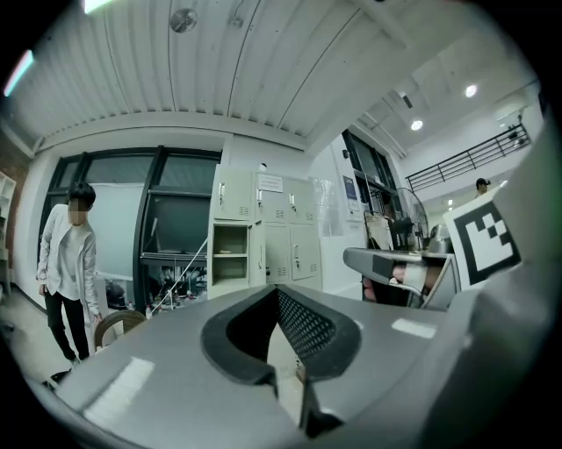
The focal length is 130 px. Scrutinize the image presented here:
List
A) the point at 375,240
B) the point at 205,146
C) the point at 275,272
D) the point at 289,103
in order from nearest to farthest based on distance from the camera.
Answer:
1. the point at 275,272
2. the point at 289,103
3. the point at 205,146
4. the point at 375,240

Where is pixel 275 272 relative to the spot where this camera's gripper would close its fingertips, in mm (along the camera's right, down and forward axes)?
(-41, 309, 839)

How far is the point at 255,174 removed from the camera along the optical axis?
41.21 inches

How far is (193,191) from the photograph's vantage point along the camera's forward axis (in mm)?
1448

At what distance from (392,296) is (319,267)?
1.054m

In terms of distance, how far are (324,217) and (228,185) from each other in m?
0.976

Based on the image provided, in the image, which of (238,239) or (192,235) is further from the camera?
(192,235)

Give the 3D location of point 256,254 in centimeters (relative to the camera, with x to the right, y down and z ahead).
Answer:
(-13.5, 18.3, 76.0)

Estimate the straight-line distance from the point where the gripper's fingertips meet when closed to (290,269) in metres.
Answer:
0.944

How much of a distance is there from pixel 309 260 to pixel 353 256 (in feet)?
3.257

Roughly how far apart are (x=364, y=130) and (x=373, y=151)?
39.86 inches

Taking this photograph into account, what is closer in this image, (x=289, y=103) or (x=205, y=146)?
(x=289, y=103)

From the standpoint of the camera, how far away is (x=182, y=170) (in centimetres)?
156.1

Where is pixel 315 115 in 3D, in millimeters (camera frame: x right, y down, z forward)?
(495, -1499, 1492)

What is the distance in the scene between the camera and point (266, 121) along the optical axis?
1.601 meters

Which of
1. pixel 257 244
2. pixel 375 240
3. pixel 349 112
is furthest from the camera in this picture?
pixel 375 240

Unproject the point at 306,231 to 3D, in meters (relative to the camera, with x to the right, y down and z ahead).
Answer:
(0.228, 0.065, 1.133)

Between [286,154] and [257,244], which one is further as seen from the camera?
[286,154]

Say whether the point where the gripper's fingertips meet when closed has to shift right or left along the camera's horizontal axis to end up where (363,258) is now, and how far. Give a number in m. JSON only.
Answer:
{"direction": "right", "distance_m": 0.086}

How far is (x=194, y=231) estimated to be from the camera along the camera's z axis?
1.472 meters

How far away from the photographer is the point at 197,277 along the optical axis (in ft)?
4.472

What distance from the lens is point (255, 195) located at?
1.012 m

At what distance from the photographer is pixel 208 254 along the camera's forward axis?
0.795m

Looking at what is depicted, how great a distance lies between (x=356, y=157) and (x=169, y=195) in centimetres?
432.4

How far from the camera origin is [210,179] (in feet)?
5.561

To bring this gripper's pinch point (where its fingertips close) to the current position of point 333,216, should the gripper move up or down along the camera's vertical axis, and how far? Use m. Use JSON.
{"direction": "up", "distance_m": 0.140}

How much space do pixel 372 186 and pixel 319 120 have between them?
2.886 m
